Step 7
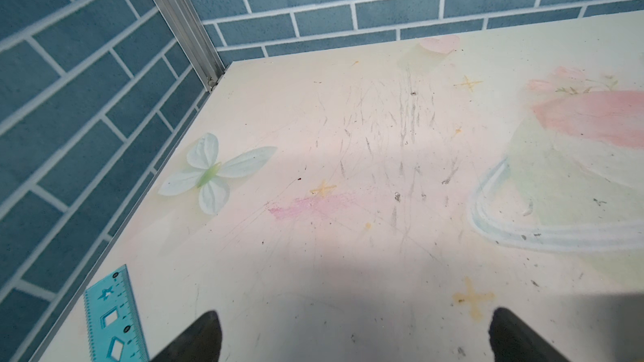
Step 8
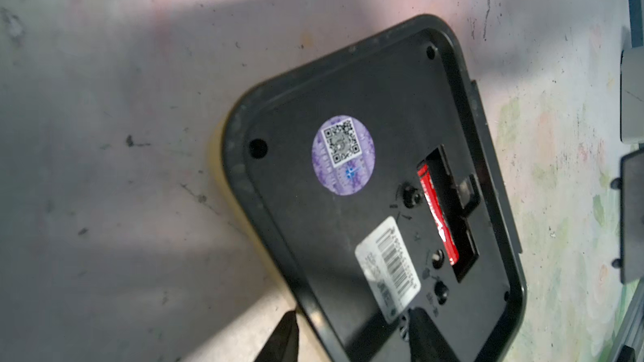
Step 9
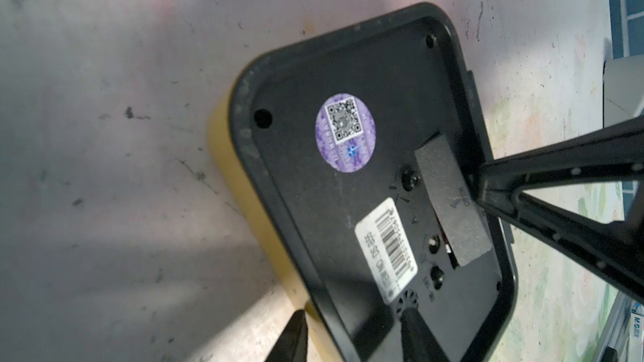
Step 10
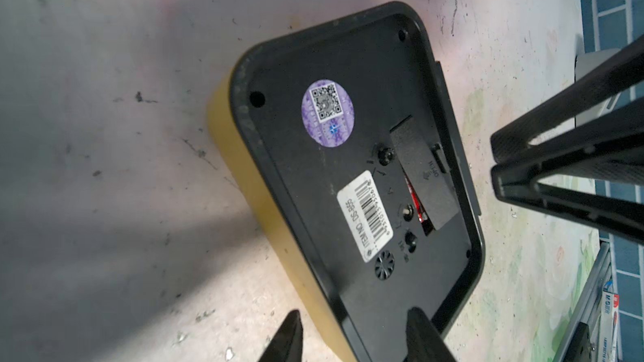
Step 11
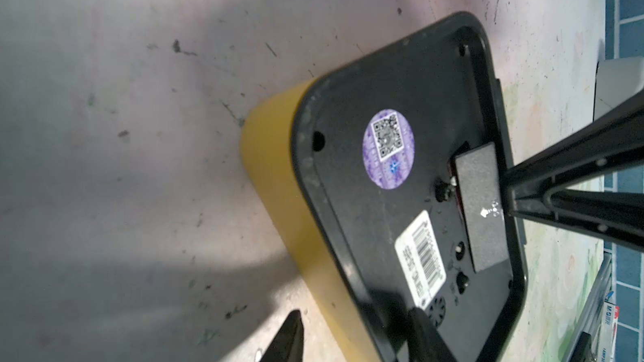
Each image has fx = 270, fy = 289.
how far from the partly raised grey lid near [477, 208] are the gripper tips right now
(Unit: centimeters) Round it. 6
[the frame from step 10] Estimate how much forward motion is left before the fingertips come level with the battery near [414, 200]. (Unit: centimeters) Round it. 5
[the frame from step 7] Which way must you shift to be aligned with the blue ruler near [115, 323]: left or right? left
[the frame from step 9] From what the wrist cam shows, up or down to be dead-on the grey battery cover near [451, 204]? up
